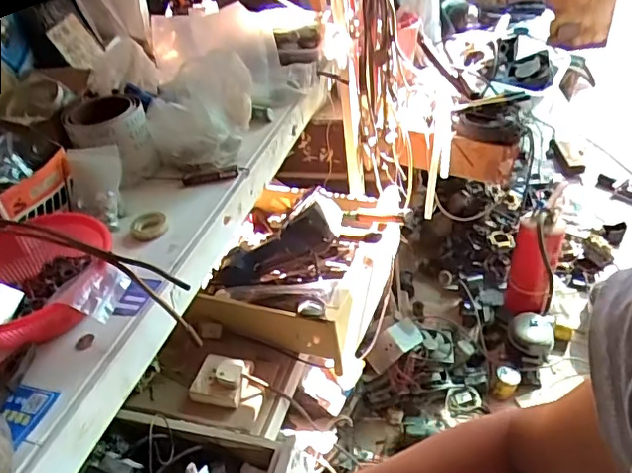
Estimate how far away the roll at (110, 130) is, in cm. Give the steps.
Endpoints: (97, 97), (125, 185)
Physical size ≈ 12.7 cm
Size in the image = √((125 - 97)² + (185 - 97)²) = 92 px
Focal length ≈ 560 px
Distance from the camera = focal length × physical size / size in the image = 560 × 12.7 / 92 = 77.3 cm
